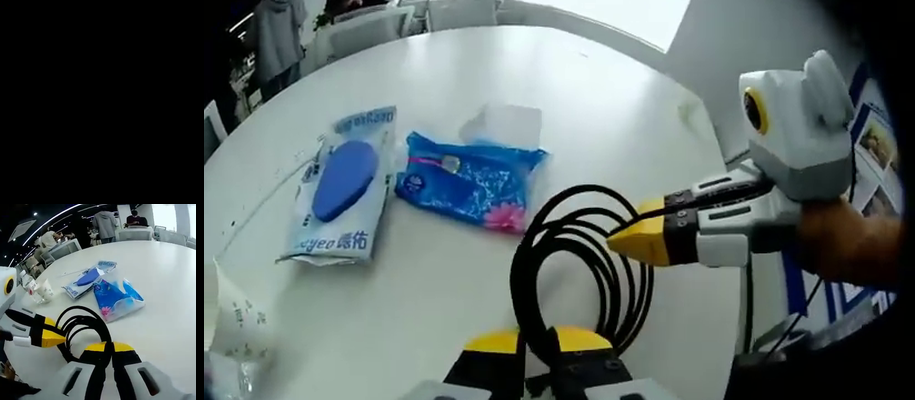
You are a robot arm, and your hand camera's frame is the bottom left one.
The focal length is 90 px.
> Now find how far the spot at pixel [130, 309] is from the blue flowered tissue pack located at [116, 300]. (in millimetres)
approximately 37 millimeters
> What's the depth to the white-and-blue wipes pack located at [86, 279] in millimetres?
approximately 319 millimeters
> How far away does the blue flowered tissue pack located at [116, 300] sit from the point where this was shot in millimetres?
approximately 187 millimeters
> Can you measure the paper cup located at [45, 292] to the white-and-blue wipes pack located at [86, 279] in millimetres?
approximately 171 millimeters
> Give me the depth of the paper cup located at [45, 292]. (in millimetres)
approximately 297 millimeters
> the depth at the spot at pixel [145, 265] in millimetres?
approximately 316 millimeters
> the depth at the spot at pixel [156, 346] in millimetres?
approximately 128 millimeters
